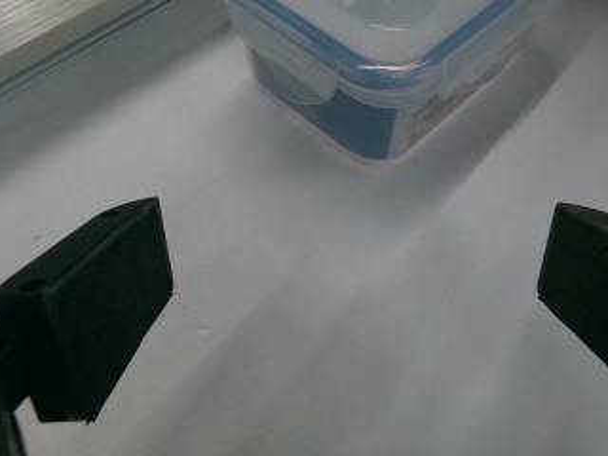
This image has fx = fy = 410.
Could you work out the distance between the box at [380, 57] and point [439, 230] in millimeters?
64
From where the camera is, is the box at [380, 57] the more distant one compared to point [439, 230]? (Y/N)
N.
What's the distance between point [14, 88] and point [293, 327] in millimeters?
167
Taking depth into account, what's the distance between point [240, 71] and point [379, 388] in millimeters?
147
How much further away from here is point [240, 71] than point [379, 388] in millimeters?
69
